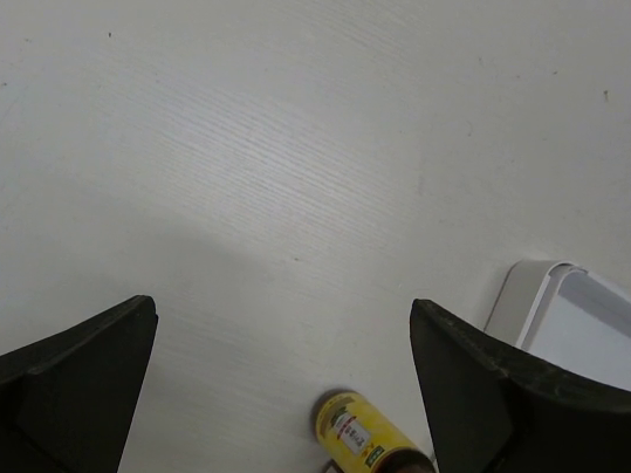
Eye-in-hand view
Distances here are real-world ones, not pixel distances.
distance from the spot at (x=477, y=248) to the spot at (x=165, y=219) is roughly 235 millimetres
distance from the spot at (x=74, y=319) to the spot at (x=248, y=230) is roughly 125 millimetres
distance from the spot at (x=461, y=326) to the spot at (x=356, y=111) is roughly 252 millimetres
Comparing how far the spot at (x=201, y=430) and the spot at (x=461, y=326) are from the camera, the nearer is the spot at (x=461, y=326).
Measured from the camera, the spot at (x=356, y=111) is 340 millimetres away.
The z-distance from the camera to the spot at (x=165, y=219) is 298 millimetres.
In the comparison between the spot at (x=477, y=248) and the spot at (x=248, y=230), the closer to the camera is the spot at (x=248, y=230).
